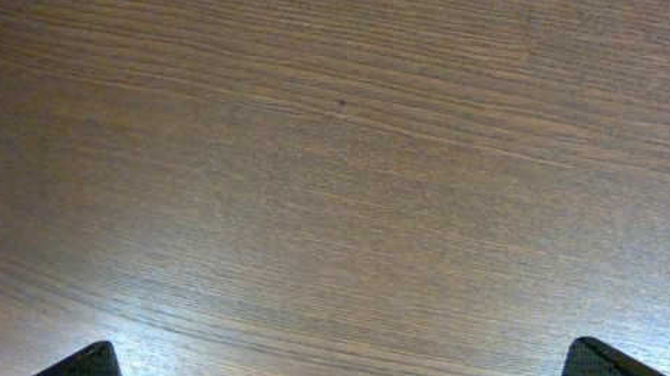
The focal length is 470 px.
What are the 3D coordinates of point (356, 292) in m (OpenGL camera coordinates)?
(0.014, -0.067, -0.299)

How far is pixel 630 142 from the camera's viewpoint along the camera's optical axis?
25.3cm

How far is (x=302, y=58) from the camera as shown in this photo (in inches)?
11.06

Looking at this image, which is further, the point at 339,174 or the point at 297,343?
the point at 297,343

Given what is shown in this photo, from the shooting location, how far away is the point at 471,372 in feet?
0.961

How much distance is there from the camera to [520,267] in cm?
27.6

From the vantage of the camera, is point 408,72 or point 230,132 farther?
point 230,132

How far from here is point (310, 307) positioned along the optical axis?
1.006 ft

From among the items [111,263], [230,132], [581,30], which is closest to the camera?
[581,30]

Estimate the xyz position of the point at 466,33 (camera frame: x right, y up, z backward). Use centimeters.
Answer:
(7.4, 8.6, -26.1)

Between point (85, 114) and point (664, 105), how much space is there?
0.352 meters

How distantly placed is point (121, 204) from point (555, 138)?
280mm

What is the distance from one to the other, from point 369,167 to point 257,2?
0.119 metres

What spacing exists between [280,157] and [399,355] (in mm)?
149

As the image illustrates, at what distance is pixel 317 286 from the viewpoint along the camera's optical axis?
30.3 centimetres

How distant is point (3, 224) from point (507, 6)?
1.208ft

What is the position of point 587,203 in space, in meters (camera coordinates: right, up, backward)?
(0.146, -0.009, -0.263)

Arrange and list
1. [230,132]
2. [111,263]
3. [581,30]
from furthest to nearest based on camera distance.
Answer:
[111,263] → [230,132] → [581,30]

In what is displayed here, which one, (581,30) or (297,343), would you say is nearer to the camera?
(581,30)

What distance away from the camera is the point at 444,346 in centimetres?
29.3

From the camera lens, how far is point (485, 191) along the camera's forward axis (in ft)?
0.895

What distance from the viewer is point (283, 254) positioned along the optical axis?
0.997 ft

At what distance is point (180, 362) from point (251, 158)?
0.522ft
